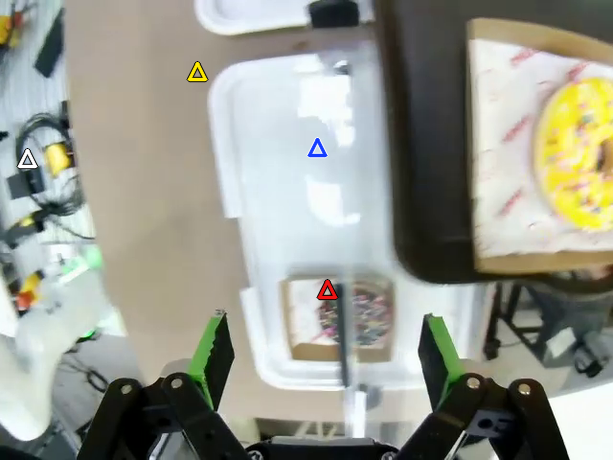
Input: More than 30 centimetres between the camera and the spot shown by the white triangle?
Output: Yes
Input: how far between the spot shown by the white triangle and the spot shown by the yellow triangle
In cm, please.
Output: 56.9 centimetres
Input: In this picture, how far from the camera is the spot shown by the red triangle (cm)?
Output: 43.7 centimetres
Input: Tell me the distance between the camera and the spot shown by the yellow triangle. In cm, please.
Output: 37.7 centimetres
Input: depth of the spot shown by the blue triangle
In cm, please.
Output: 38.8 centimetres
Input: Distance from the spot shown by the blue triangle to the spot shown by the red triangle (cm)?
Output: 17.7 centimetres
